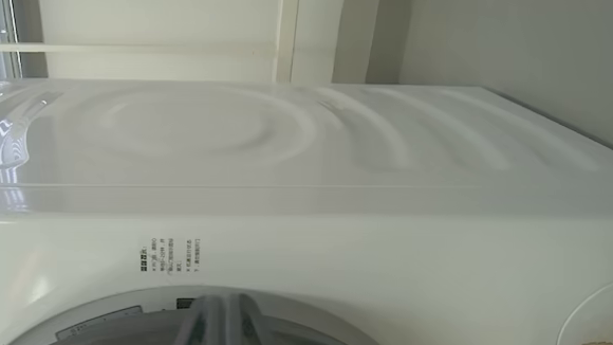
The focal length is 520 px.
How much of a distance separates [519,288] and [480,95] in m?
0.310

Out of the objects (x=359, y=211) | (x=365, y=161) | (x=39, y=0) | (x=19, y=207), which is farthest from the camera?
(x=39, y=0)

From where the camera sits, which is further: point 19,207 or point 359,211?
point 359,211

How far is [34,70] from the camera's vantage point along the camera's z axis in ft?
3.306

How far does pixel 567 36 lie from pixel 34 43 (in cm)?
88.3

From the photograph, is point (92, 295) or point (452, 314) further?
point (452, 314)

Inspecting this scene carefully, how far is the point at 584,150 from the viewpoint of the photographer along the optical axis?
54.5cm

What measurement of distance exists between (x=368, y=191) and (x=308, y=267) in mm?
78

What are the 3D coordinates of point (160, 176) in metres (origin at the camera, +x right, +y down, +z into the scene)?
(-0.116, 0.003, 0.403)

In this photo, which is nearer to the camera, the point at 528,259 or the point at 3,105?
the point at 528,259

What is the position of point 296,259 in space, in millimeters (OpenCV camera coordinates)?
(-8, 65, 385)

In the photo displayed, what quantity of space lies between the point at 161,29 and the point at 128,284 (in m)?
0.784

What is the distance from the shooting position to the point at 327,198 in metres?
0.401

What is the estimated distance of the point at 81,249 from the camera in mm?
346

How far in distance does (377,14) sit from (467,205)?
672 mm

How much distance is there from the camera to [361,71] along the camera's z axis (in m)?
1.060

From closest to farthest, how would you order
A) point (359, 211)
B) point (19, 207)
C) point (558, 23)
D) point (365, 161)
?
point (19, 207) < point (359, 211) < point (365, 161) < point (558, 23)

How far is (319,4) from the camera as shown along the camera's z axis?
111.2 cm

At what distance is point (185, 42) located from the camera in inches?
41.66

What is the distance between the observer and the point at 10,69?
992 millimetres

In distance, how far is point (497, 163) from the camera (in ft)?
1.615

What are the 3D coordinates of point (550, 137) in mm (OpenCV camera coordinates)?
(236, -33, 572)

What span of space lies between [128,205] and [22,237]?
0.253 ft
